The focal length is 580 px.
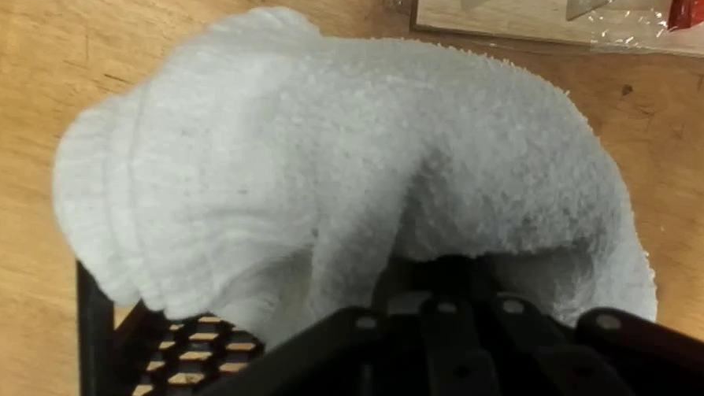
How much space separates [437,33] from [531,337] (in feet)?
0.62

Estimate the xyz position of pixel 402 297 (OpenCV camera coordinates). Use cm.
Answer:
(1.2, 2.4, 13.7)

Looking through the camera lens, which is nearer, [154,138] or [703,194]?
[154,138]

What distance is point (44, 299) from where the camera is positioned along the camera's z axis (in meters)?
0.28

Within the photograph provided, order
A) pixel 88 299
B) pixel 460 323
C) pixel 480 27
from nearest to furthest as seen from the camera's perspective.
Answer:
pixel 460 323, pixel 88 299, pixel 480 27

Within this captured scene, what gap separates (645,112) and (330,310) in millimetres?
228

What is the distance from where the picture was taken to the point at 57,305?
0.28 m

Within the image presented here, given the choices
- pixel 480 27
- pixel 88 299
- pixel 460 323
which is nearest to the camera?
pixel 460 323

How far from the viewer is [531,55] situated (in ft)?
0.92

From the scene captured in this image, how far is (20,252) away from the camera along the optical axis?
0.898 ft

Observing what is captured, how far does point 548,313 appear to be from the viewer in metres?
0.14

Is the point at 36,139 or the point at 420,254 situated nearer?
the point at 420,254

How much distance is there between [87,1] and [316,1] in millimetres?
103

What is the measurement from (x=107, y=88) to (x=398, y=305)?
195 mm

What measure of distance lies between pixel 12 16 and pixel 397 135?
0.22m

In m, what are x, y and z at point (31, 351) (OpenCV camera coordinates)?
(-0.158, 0.076, 0.282)

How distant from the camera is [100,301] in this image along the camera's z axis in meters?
0.16

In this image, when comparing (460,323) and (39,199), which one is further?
(39,199)

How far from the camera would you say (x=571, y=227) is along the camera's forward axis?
130 mm

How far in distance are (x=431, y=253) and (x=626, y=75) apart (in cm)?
20.4

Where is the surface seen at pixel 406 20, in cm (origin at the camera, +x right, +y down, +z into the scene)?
(2.5, -8.3, 27.1)

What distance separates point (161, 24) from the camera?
26.3 cm

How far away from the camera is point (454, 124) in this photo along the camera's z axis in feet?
0.40
